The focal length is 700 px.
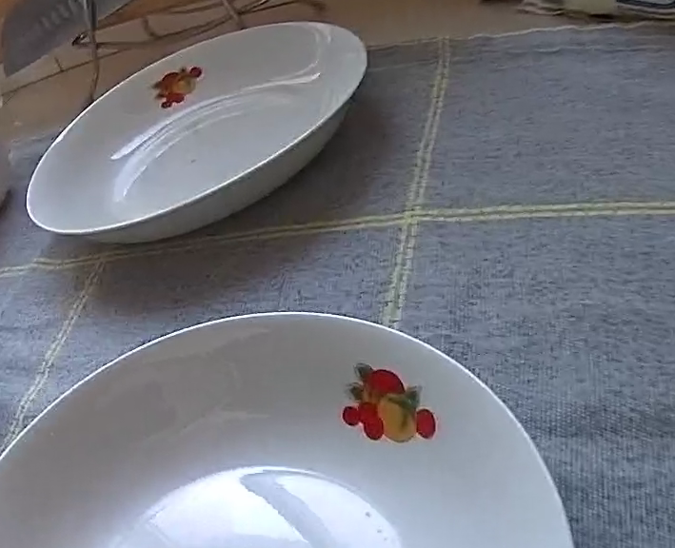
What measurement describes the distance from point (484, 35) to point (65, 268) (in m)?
0.250

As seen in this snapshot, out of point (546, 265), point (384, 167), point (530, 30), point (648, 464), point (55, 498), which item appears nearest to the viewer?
point (648, 464)

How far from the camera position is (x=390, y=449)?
0.182 meters

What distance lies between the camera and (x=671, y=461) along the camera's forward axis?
166 mm

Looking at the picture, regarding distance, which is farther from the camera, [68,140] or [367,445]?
[68,140]

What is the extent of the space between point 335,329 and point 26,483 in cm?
10.7

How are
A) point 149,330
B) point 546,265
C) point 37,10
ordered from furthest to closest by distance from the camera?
1. point 37,10
2. point 149,330
3. point 546,265

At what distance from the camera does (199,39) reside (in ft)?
1.559

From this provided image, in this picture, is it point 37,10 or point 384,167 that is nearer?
point 384,167

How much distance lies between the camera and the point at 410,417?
7.05 inches

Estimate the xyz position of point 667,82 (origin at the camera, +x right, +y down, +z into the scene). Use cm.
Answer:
(15.0, -9.5, 29.6)

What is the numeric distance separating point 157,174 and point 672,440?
0.273 meters

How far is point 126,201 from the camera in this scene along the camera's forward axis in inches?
13.54

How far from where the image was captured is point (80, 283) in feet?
1.024

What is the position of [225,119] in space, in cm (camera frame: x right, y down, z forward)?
(-6.0, -8.4, 37.3)

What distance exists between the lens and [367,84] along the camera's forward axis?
1.198ft

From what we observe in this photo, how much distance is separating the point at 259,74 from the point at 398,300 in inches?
7.94

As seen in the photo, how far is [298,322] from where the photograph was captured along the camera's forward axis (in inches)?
7.90

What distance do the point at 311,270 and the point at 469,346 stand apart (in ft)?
0.245

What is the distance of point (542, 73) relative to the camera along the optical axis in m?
0.327

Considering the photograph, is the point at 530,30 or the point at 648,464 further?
the point at 530,30

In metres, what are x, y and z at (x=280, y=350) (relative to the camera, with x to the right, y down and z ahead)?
(-0.016, 0.022, 0.202)

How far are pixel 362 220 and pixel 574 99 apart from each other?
0.116 m
